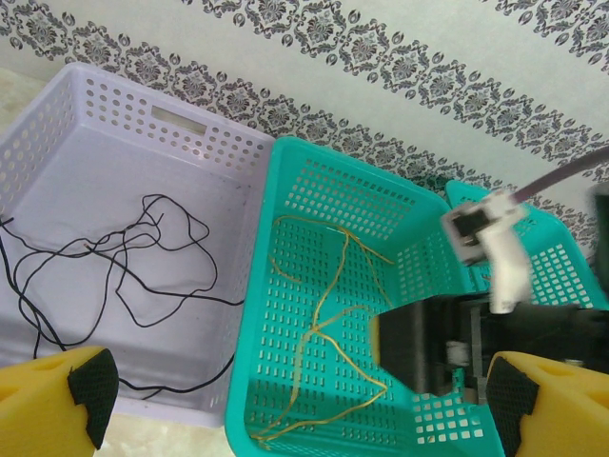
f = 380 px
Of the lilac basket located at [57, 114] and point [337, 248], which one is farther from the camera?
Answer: point [337, 248]
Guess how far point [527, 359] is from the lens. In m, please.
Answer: 0.08 m
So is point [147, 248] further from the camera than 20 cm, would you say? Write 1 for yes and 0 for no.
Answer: 1
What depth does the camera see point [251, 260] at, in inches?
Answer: 13 in
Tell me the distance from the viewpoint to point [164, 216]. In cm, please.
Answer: 44 cm
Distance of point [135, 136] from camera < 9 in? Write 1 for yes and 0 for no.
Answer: 0
